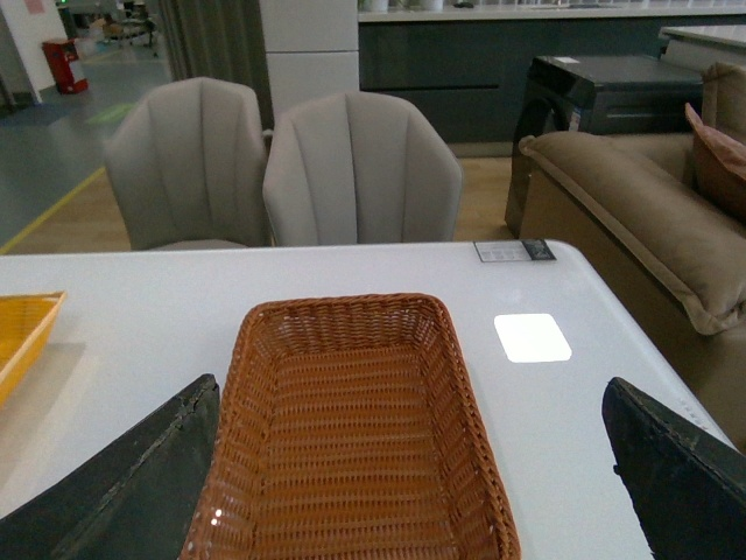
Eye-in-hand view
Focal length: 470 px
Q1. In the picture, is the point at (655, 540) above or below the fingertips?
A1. below

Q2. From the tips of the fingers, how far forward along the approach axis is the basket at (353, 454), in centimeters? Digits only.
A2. 23.3

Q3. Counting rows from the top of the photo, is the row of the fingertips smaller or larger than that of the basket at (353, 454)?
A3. smaller

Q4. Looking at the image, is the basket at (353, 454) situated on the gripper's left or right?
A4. left

